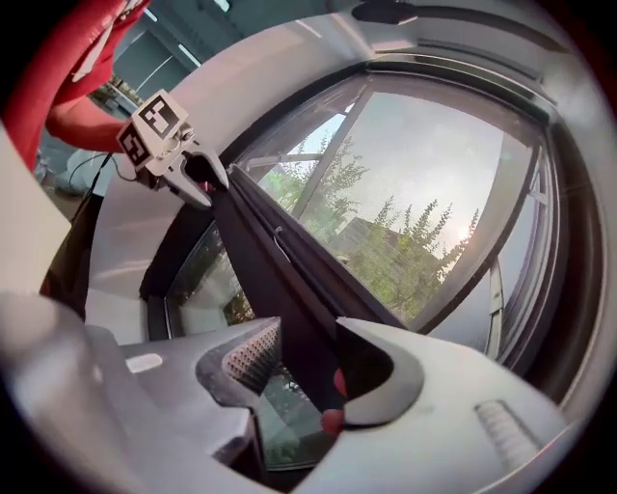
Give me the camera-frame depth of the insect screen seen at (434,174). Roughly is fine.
The camera is 347 mm from the insect screen seen at (434,174).

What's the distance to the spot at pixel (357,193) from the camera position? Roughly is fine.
513 mm or so.

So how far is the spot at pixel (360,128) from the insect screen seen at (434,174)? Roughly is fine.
They're about 349 mm apart.

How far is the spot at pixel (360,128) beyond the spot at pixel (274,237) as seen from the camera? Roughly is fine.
292 mm farther.

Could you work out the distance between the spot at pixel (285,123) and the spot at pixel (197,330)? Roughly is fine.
Roughly 963 mm in a straight line.

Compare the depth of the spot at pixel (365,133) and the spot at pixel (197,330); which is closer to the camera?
Should be the spot at pixel (365,133).

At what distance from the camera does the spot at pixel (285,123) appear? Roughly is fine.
It's about 385 mm away.

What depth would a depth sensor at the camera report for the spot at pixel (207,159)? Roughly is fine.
Depth: 213 mm.

